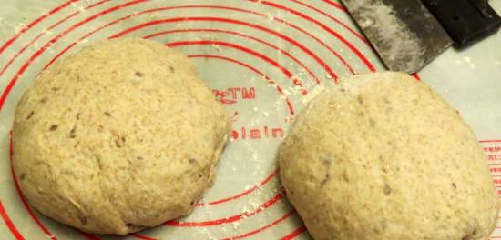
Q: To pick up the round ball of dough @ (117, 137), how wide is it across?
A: 14.8 cm.
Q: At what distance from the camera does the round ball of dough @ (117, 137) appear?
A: 50.8 cm.
